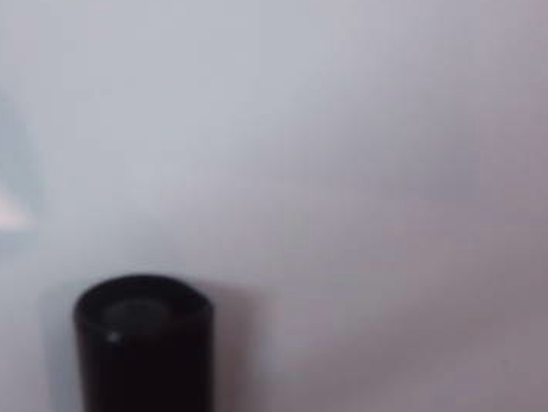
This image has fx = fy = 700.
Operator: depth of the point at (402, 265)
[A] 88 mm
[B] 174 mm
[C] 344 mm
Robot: A
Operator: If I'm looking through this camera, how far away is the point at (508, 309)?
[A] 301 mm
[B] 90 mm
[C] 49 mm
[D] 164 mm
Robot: B
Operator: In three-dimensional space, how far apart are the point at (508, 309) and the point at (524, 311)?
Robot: 2 mm.
